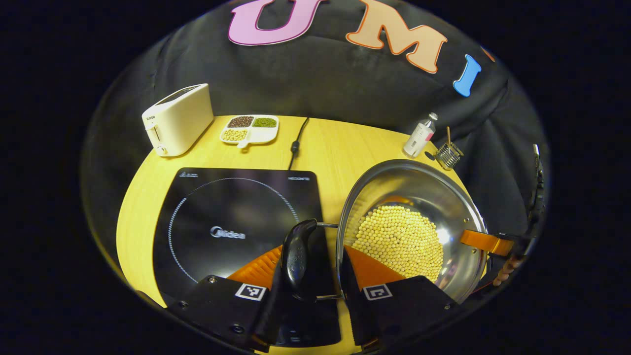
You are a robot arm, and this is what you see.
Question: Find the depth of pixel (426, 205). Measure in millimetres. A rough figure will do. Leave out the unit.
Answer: 210

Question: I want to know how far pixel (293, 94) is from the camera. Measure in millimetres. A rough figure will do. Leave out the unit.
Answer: 427

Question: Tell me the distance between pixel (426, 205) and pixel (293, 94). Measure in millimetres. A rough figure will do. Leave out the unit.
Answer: 487

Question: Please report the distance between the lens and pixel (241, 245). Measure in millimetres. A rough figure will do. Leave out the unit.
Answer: 169

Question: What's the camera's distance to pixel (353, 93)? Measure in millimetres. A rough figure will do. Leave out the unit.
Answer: 427

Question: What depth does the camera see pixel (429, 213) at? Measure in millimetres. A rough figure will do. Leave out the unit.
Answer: 207

